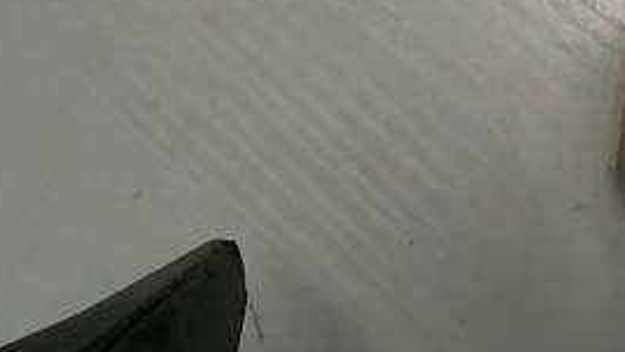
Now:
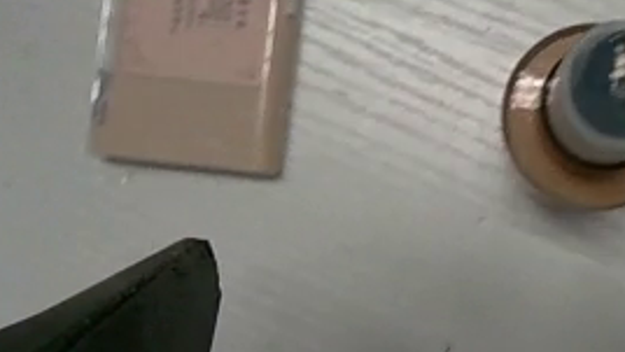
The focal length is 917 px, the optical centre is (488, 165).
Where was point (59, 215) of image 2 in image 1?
out of view
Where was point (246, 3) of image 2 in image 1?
out of view
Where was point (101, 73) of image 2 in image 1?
out of view
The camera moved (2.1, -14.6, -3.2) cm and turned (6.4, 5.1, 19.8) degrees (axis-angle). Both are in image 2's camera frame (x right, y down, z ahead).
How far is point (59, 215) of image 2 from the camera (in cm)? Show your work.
Same point in image 1: out of view, so can't triangulate
Depth ≈ 22.8 cm
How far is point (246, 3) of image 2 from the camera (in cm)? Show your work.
Same point in image 1: out of view, so can't triangulate
Depth ≈ 22.1 cm
